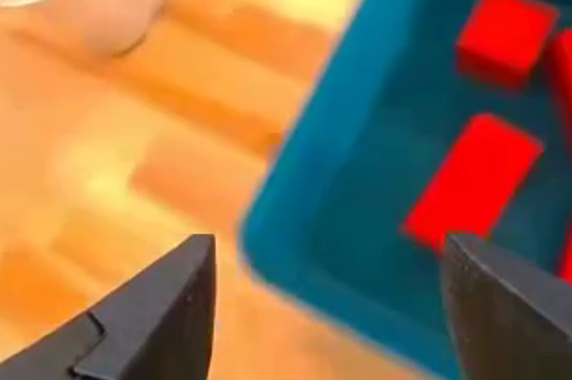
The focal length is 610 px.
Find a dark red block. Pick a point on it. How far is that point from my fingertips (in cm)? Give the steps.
Where the fingertips would meet: pixel (337, 256), depth ≈ 10.9 cm
Dark red block: pixel (501, 40), depth ≈ 26.2 cm
Forward = object depth - fingertip depth = 26.2 - 10.9 = 15.3 cm
Right of the fingertips ≈ 8.6 cm
Down from the fingertips ≈ -6.7 cm
Straight-line distance = √(forward² + right² + down²) = √(15.3² + 8.6² + (-6.7)²) = 18.8 cm
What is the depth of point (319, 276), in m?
0.28
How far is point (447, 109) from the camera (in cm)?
29.0
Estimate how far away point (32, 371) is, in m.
0.06
